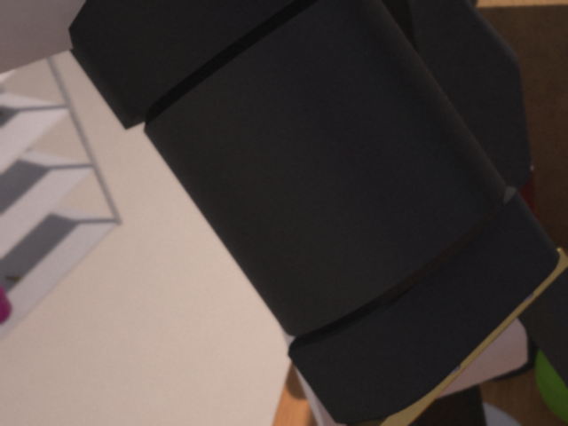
distance from camera to the point at 498,422 ... 74.5 cm.
the point at 498,422 ↔ the point at 467,121 distance ... 20.2 cm.
the point at 260,241 distance from viewpoint ... 29.9 cm.
the point at 42,121 camera range ... 211.4 cm.
the point at 548,305 depth from viewpoint ... 33.7 cm.
